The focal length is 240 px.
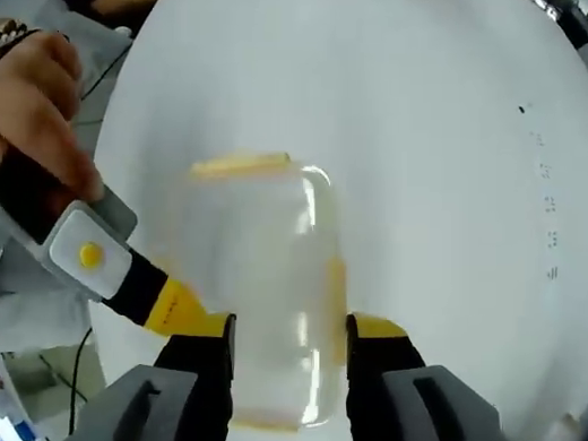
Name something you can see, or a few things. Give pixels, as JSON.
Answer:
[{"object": "yellow latch", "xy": [242, 165]}]

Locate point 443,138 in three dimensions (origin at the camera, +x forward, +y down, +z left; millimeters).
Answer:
(190, -78, -147)

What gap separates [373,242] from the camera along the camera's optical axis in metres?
0.191

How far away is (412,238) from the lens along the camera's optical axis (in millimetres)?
187

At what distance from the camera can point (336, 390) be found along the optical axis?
0.592 ft

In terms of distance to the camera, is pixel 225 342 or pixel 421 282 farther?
pixel 421 282

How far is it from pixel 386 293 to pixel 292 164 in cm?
13.8

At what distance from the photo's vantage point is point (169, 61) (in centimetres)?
24.3

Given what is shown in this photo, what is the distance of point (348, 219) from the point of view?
0.195 metres

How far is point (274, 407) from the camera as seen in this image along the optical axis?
185 millimetres

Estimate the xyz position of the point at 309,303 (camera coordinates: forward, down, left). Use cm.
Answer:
(19.3, 7.0, -1.3)

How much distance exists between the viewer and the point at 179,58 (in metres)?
0.241

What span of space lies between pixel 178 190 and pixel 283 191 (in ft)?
0.351

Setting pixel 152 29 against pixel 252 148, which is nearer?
pixel 252 148

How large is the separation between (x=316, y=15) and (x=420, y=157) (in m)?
0.224

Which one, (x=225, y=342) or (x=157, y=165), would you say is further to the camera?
(x=157, y=165)

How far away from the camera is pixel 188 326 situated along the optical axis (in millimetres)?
87

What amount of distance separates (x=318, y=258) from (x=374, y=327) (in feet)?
0.345
